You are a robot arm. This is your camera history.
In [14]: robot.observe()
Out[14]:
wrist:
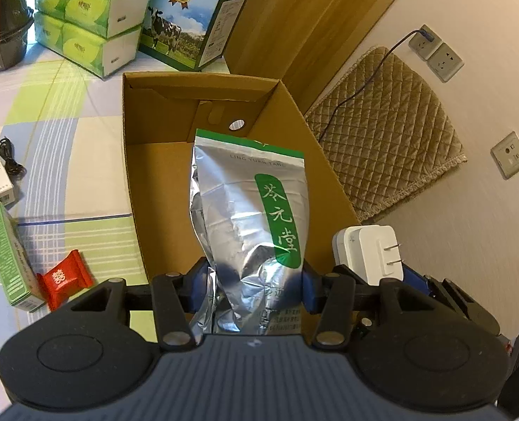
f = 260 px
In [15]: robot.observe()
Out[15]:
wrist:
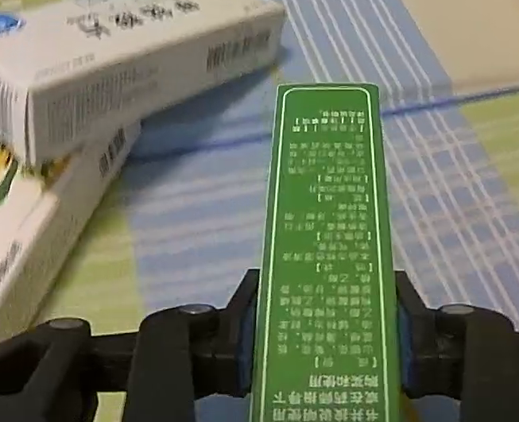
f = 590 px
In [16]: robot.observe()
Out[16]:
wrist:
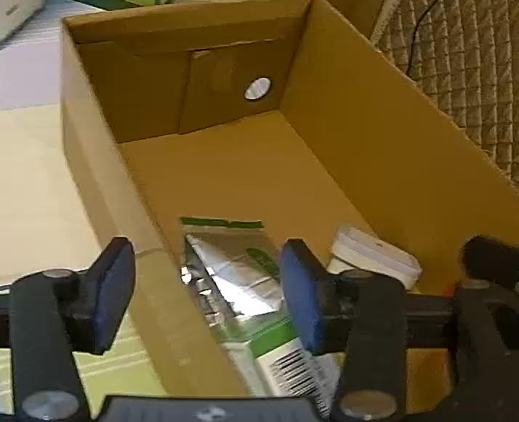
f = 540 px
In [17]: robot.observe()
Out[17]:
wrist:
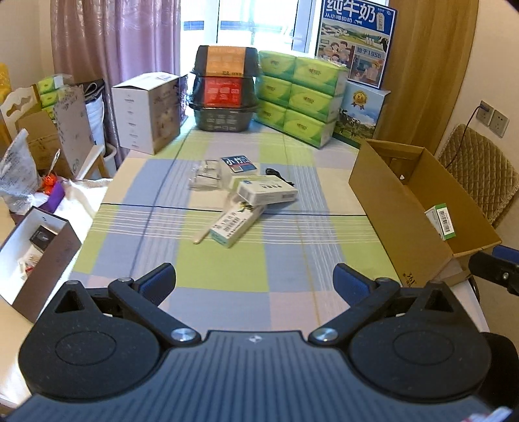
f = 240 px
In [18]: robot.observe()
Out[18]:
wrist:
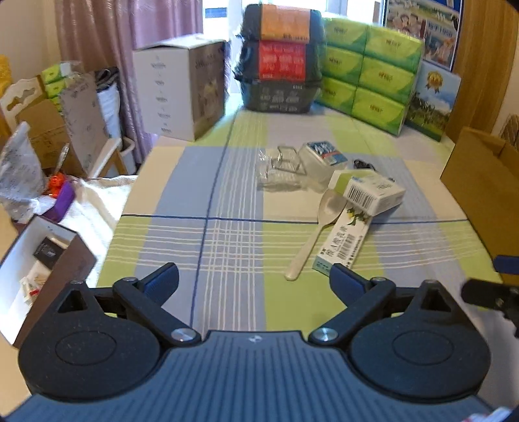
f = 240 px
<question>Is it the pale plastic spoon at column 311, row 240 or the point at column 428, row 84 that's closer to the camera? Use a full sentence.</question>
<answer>Comparing the pale plastic spoon at column 311, row 240 with the point at column 428, row 84, the nearer to the camera is the pale plastic spoon at column 311, row 240.</answer>
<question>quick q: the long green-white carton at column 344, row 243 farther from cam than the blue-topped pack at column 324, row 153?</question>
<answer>Nope</answer>
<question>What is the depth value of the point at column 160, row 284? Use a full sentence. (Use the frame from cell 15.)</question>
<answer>From where the picture was taken, the point at column 160, row 284 is about 19.5 cm away.</answer>
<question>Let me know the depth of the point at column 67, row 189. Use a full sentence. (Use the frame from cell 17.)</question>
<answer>The camera is separated from the point at column 67, row 189 by 83.9 cm.</answer>
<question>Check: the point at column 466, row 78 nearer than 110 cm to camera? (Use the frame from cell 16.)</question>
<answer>Yep</answer>
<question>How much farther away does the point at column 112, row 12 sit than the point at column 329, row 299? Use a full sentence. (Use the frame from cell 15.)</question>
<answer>With the point at column 329, row 299 set to zero depth, the point at column 112, row 12 sits at 6.5 cm.</answer>
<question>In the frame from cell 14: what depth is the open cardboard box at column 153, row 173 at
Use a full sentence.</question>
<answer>The camera is separated from the open cardboard box at column 153, row 173 by 33.8 cm.</answer>
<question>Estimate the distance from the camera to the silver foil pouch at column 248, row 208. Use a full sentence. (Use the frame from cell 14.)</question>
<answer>The depth of the silver foil pouch at column 248, row 208 is 13.3 cm.</answer>
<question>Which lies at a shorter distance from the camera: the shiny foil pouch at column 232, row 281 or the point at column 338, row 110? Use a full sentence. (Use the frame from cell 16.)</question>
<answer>Of the shiny foil pouch at column 232, row 281 and the point at column 338, row 110, the camera is closer to the shiny foil pouch at column 232, row 281.</answer>
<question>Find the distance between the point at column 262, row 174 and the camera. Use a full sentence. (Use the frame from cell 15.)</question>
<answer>By my estimate, the point at column 262, row 174 is 22.1 cm from the camera.</answer>
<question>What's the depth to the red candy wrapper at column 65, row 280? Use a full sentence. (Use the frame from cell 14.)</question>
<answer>The red candy wrapper at column 65, row 280 sits 21.5 cm from the camera.</answer>
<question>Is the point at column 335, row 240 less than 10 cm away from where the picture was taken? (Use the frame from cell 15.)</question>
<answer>Nope</answer>
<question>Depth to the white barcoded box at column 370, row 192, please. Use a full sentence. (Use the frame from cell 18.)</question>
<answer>From where the picture was taken, the white barcoded box at column 370, row 192 is about 25.6 cm away.</answer>
